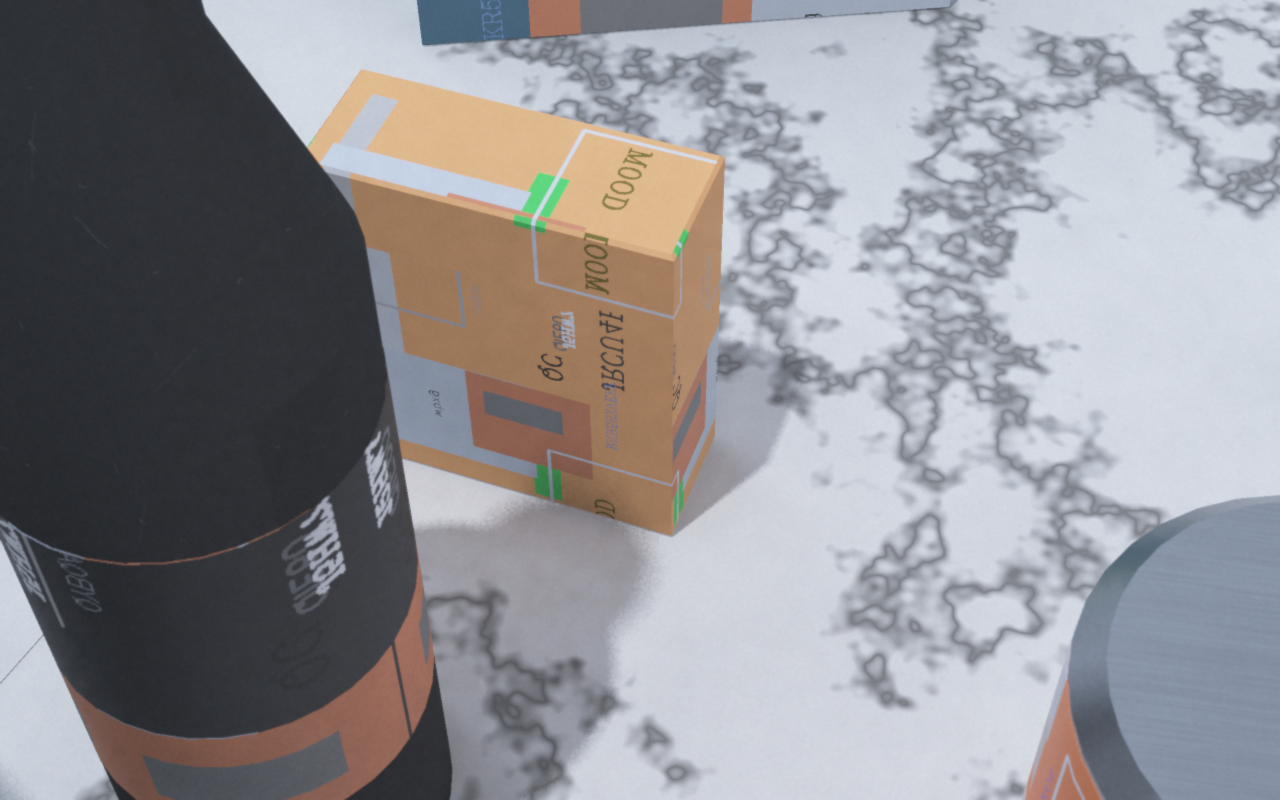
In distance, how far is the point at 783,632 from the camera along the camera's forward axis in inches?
15.01

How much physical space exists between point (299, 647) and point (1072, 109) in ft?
0.919

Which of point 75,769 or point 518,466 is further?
point 518,466

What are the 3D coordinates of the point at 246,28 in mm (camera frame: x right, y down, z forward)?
(-104, -98, 503)

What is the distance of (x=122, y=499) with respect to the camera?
0.794 feet

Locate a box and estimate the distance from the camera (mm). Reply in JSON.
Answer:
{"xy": [538, 293], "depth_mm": 352}

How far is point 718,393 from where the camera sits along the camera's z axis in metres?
0.421

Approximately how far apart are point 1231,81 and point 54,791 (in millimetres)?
330

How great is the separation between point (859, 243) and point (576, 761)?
0.498 ft

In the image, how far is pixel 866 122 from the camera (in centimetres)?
47.8

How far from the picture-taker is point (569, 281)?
34.7cm

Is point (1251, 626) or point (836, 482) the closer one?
point (1251, 626)

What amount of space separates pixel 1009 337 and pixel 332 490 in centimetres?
21.4

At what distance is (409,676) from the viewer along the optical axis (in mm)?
312

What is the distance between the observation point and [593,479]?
1.281 ft

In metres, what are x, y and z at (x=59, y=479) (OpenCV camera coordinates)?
(-0.073, 0.010, 0.240)

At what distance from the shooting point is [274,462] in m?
0.247

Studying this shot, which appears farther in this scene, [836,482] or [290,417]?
[836,482]
